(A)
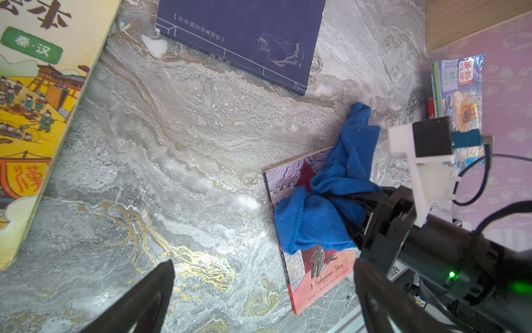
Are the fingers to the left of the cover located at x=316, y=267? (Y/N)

Y

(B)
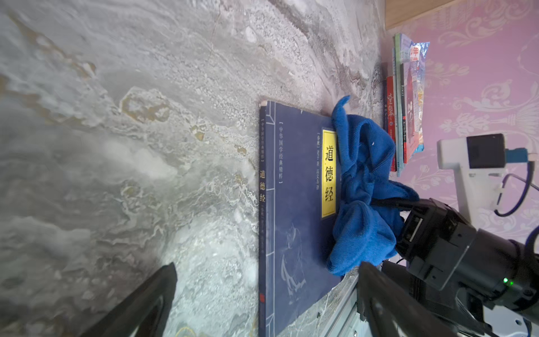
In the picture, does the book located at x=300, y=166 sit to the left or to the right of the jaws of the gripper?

right

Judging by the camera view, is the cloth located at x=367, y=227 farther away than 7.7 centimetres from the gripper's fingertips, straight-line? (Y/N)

Y

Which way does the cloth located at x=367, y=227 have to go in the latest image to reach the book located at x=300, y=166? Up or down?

up

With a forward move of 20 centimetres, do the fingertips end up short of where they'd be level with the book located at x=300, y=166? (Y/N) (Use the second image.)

N

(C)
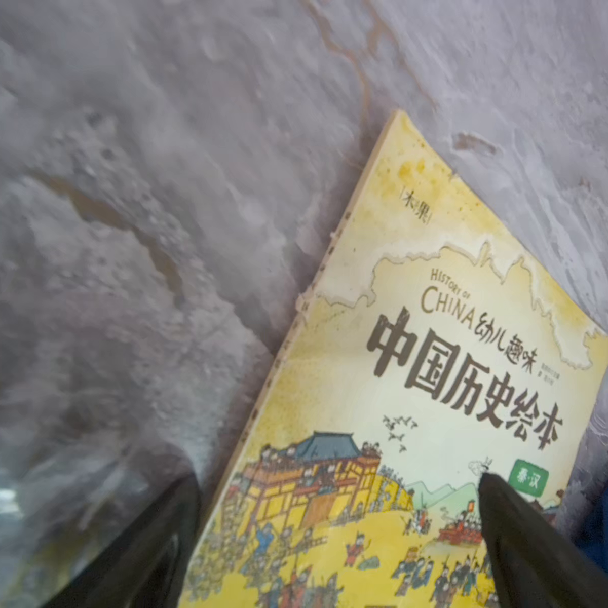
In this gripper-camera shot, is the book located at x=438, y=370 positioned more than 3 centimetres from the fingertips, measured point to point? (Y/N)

Y

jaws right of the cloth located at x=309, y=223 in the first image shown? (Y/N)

N

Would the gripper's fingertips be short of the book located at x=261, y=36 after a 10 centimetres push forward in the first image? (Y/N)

Y

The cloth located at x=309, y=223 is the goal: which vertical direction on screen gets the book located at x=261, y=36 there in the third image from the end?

down

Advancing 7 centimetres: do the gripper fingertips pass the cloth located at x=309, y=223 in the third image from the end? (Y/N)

N

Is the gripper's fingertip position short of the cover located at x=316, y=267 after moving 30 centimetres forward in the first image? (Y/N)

N

